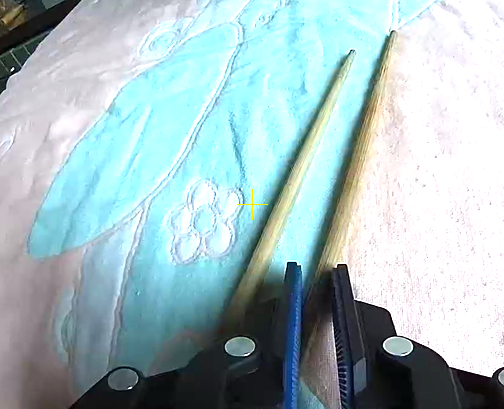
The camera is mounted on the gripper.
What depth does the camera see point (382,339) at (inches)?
Close to 3.3 inches.

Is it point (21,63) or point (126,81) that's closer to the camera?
Going with point (126,81).

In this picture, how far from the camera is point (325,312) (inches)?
About 4.9 inches from the camera.

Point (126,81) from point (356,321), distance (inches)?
Estimated: 9.2 inches.

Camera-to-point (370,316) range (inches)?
Estimated at 3.6 inches.

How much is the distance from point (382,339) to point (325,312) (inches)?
I get 1.6 inches.

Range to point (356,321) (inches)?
About 3.5 inches from the camera.

